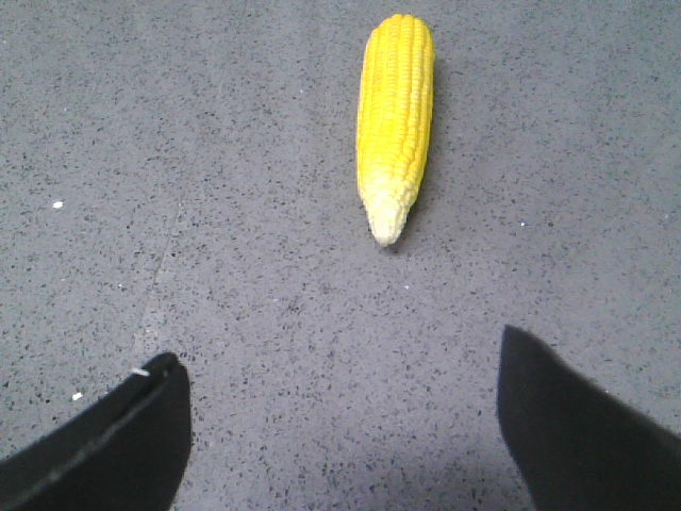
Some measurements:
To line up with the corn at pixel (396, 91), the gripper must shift right.
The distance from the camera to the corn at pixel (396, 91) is 33.3 cm.
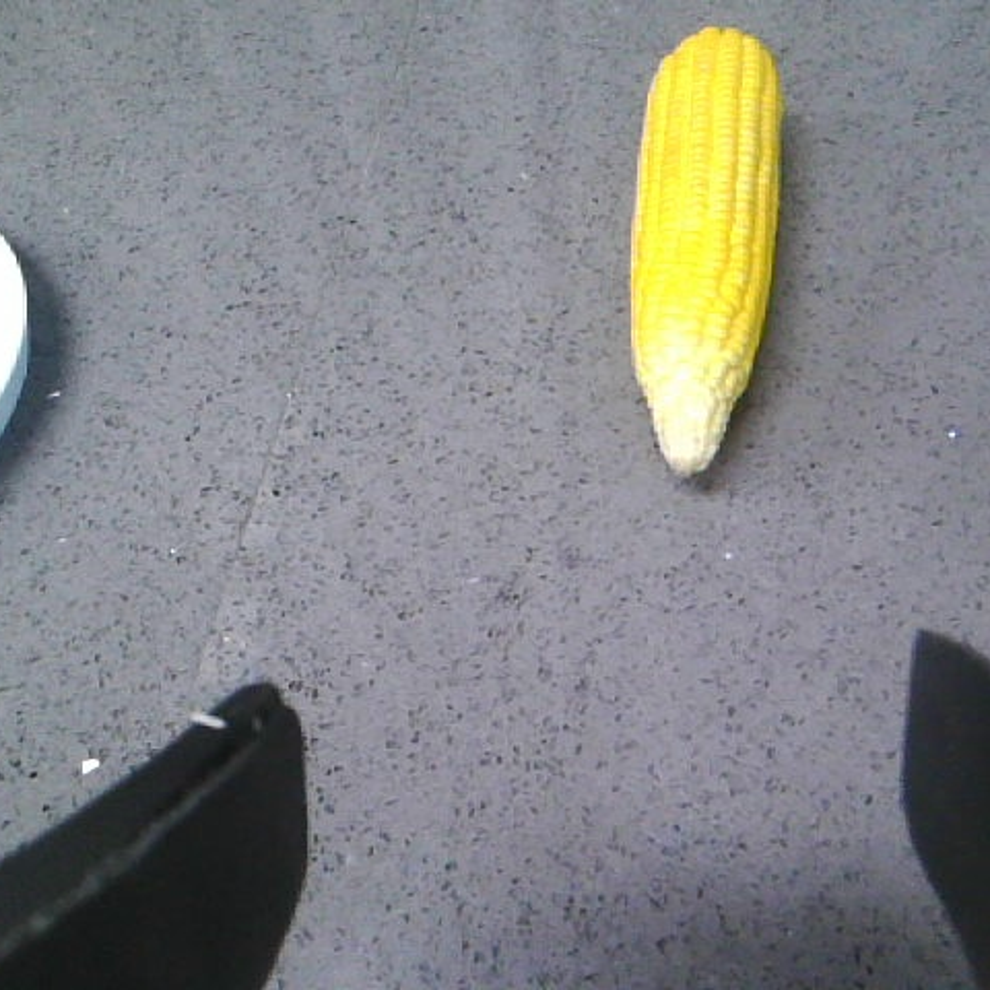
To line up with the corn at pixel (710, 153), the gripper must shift right.
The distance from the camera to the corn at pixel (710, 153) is 34.0 cm.
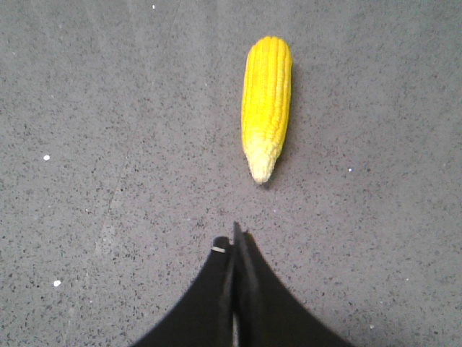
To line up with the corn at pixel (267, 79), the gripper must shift right.
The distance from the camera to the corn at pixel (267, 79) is 35.5 cm.
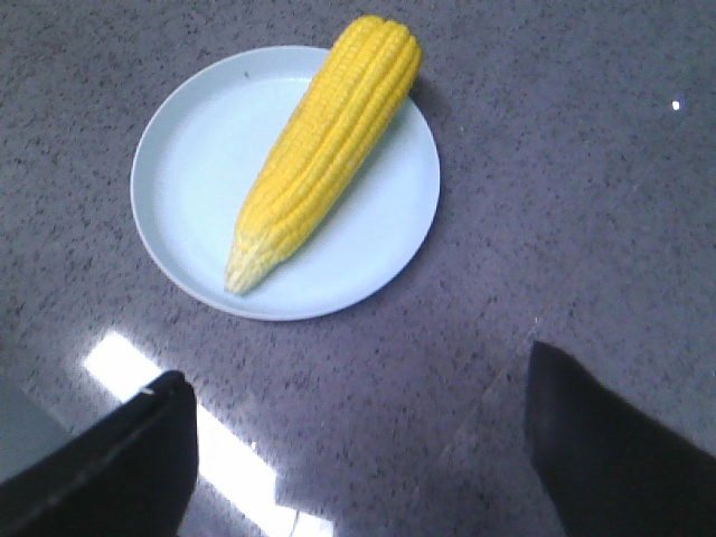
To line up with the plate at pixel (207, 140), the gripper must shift left.
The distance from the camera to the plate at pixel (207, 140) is 35.7 cm.
